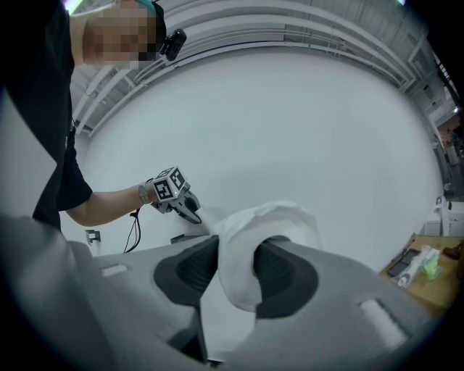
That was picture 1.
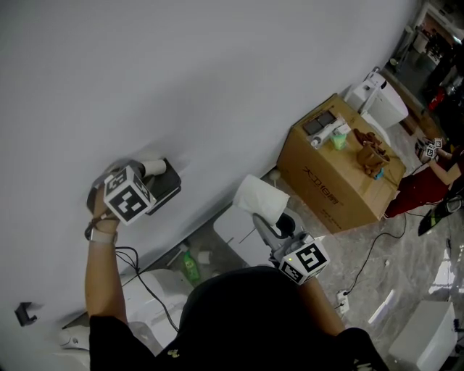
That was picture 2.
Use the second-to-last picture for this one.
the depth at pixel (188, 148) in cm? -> Around 52.0 cm.
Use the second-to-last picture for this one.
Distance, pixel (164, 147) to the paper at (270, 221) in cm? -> Around 66.7 cm.
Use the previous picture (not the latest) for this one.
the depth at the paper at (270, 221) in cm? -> Around 9.3 cm.
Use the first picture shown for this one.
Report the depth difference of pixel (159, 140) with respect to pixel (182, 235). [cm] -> Around 15.5 cm.
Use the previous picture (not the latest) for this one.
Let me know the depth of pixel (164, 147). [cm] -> Around 55.0 cm.
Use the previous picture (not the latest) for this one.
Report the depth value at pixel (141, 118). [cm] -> Around 69.1 cm.
